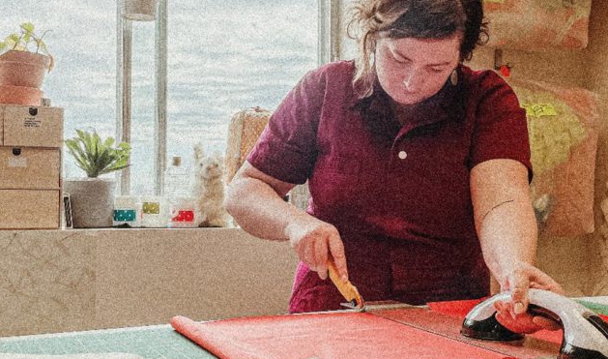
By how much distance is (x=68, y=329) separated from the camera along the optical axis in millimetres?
2080

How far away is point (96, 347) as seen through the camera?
947 mm

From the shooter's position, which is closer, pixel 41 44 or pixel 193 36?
pixel 41 44

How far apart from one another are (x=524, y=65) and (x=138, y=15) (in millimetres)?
1487

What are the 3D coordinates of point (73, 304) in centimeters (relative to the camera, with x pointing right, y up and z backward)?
(-64, -35, -210)

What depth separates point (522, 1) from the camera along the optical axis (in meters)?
2.51

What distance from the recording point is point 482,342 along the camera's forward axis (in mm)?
951

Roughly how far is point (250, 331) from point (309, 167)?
0.57 metres

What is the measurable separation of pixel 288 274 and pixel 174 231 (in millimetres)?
401

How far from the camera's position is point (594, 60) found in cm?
293

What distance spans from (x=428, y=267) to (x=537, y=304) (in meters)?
0.48

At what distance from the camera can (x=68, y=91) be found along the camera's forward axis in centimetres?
253

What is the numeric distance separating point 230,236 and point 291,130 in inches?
34.3

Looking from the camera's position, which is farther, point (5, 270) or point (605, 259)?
point (605, 259)

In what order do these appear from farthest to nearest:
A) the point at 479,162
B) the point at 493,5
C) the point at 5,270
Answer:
the point at 493,5
the point at 5,270
the point at 479,162

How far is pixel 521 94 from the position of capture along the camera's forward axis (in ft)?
8.41

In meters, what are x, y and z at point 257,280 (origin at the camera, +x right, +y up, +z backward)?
(-0.14, -0.32, -2.32)

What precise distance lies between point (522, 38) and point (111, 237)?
157 centimetres

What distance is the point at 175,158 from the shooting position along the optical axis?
2.44 metres

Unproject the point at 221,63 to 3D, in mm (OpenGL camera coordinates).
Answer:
(-305, 434, -2721)

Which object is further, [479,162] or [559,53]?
[559,53]

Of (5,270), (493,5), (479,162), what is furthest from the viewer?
(493,5)

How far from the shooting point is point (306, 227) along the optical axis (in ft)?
4.04
